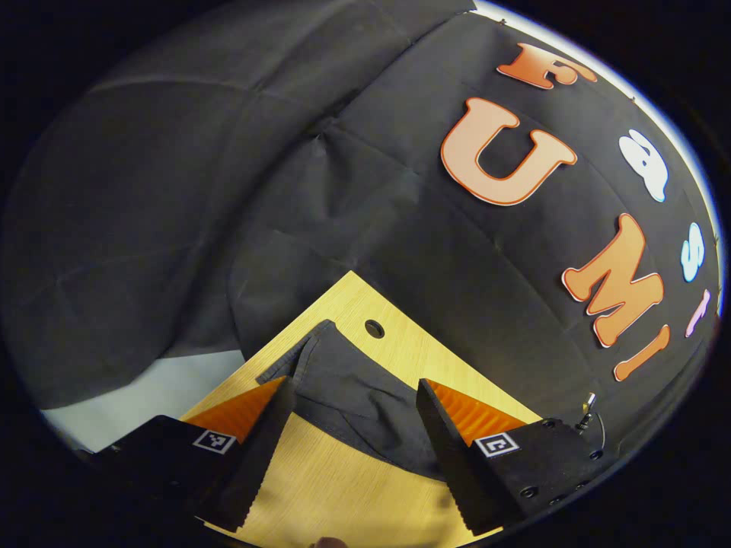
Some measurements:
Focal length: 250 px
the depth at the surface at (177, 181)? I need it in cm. The surface at (177, 181) sits about 32.2 centimeters away.
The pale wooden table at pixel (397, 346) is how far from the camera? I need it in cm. It's roughly 58.0 centimeters from the lens.
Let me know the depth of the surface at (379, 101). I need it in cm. Its depth is about 48.5 centimeters.
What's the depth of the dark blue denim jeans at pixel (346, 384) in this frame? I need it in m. The dark blue denim jeans at pixel (346, 384) sits about 0.388 meters away.
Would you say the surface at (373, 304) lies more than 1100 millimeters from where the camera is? no
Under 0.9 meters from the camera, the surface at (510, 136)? yes
